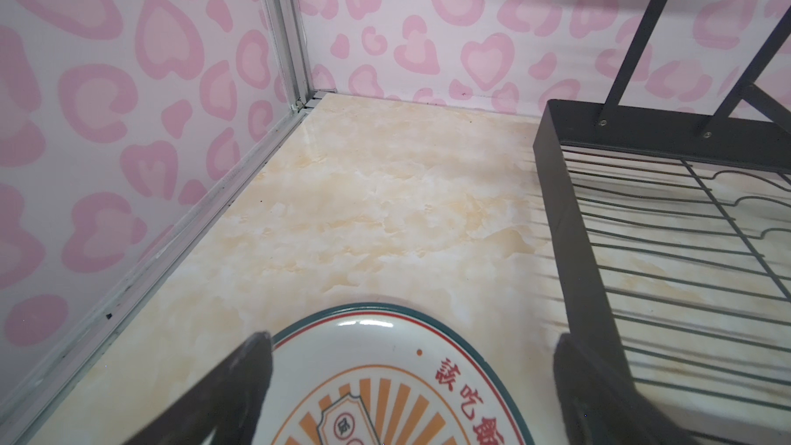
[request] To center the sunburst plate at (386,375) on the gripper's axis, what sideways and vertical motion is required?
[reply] 0.014 m left / 0.090 m down
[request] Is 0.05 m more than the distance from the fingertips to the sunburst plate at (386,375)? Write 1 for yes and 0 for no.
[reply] 0
